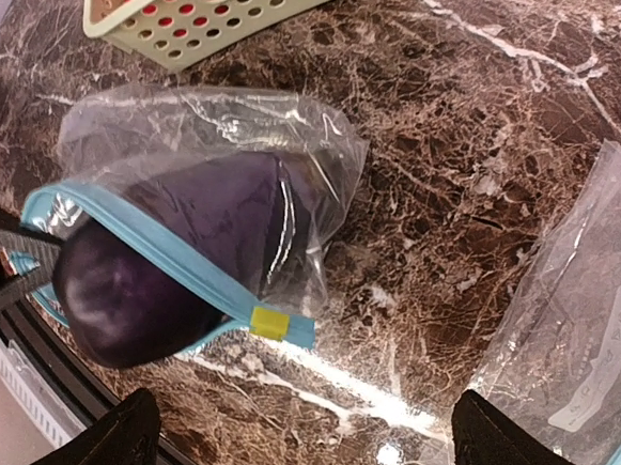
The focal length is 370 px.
Depth reading at the spot at (338, 200)? I need it in cm. Tell me briefly.
Answer: The estimated depth of the spot at (338, 200) from the camera is 19 centimeters.
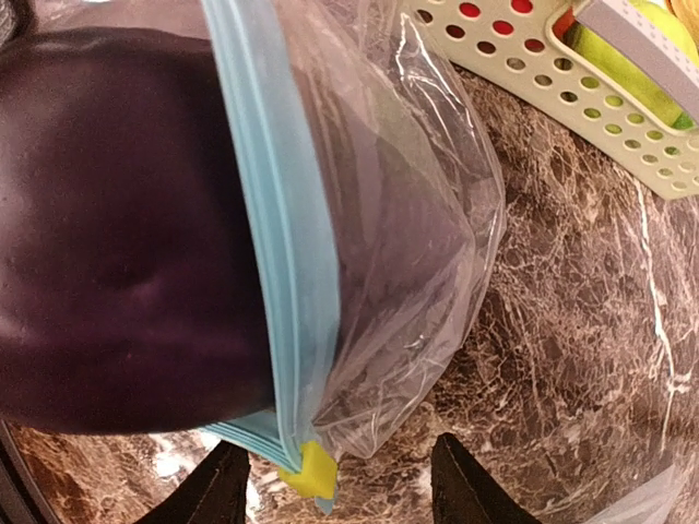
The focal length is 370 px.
Depth reading at the spot at (476, 297)? I need it in cm. Tell me briefly.
Answer: The estimated depth of the spot at (476, 297) from the camera is 15 centimeters.
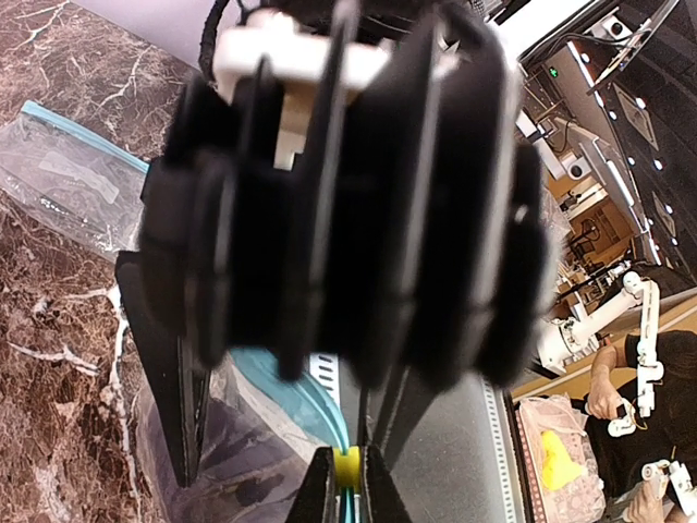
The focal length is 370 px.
Depth reading at the spot at (52, 351)? I need it in cm. Tell me briefly.
Answer: The estimated depth of the spot at (52, 351) from the camera is 21 centimeters.
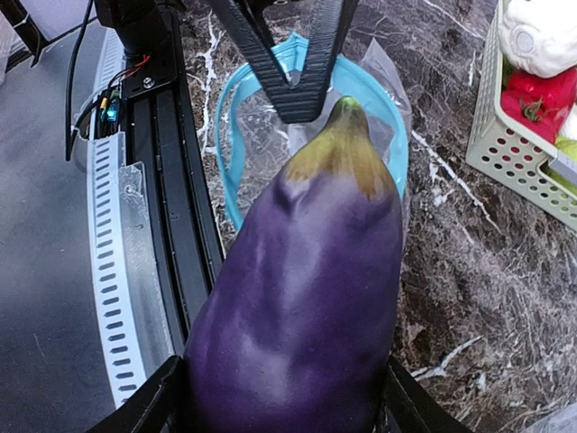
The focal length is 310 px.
Depth reading at the spot at (312, 97)? I need it in cm. Tell me briefly.
Answer: The estimated depth of the spot at (312, 97) from the camera is 11 centimeters.
